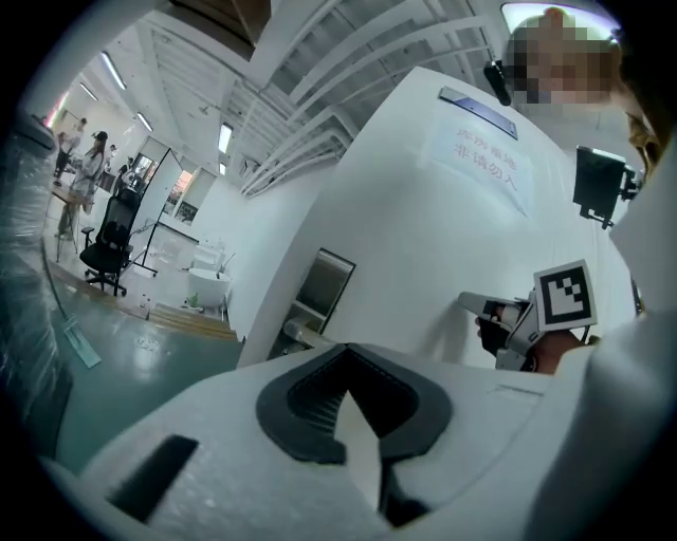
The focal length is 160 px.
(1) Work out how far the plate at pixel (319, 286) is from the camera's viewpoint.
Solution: 26.8 centimeters
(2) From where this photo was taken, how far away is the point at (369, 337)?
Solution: 25.5 centimeters
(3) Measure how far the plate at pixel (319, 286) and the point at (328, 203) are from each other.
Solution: 15.9 centimeters
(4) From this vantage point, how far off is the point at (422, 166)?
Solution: 28.0 centimeters
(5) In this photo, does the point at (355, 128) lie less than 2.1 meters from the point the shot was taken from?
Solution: yep
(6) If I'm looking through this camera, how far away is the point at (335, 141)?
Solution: 143.1 centimeters
